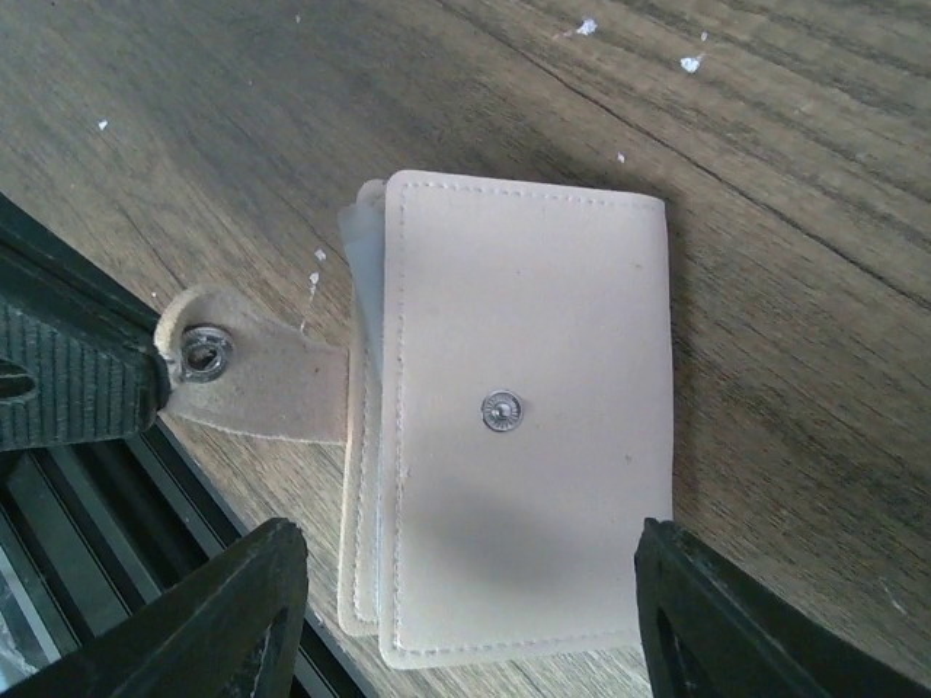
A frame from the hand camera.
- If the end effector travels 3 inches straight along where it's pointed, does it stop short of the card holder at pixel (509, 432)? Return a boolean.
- False
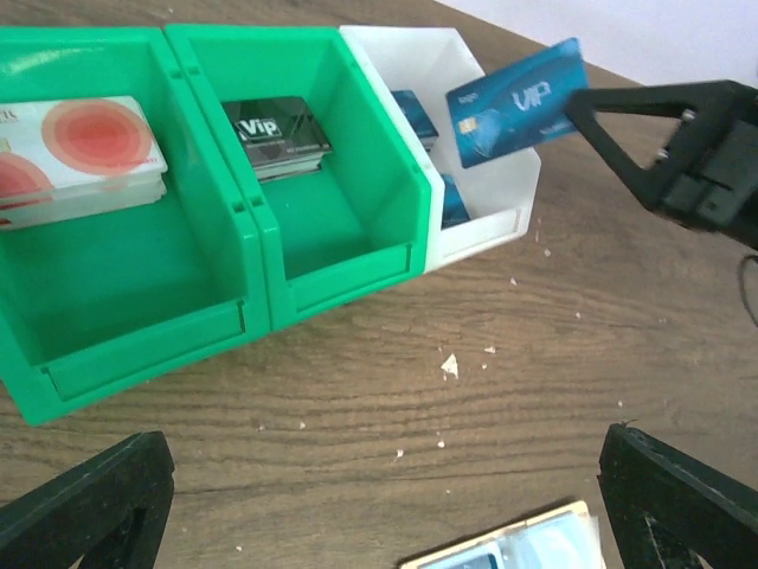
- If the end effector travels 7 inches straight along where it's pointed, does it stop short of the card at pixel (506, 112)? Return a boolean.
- True
